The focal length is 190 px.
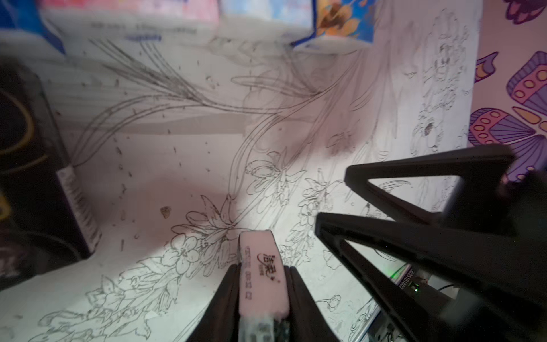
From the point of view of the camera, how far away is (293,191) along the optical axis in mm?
145

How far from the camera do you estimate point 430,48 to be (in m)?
0.214

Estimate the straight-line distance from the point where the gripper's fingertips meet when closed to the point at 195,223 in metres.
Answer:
0.047

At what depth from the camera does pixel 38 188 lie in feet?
0.197

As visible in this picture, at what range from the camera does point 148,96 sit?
0.284 feet

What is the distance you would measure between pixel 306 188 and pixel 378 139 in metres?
0.101

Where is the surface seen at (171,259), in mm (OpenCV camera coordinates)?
(-52, 48, 107)

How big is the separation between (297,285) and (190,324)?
0.089 m

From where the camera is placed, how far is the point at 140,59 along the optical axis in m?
0.083

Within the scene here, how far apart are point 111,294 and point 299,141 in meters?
0.134

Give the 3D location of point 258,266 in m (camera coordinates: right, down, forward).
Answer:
(-0.003, 0.039, 0.082)

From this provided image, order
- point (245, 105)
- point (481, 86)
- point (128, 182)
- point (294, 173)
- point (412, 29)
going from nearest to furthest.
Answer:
point (128, 182), point (245, 105), point (294, 173), point (412, 29), point (481, 86)

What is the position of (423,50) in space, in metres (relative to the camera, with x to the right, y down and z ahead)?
(0.172, -0.119, 0.206)

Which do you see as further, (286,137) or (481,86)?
(481,86)

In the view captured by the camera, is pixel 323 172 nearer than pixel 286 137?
No

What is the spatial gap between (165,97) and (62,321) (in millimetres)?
106

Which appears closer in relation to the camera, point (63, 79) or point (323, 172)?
point (63, 79)

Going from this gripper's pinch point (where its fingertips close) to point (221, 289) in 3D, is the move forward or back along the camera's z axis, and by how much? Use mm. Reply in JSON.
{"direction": "back", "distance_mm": 19}

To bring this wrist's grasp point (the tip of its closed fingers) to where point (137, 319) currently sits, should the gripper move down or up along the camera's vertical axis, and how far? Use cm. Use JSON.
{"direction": "down", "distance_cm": 2.6}

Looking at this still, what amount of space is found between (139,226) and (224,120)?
0.217ft

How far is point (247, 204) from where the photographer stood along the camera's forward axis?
0.126 m

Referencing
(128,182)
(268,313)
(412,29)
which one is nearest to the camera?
(268,313)

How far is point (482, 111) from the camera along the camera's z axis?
1.183 feet

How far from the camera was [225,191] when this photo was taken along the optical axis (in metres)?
0.116

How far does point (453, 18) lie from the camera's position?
23.0 cm

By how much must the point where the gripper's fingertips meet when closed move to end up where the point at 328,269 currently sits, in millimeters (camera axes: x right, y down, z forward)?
(64, 45, 97)

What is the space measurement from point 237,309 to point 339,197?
0.445ft
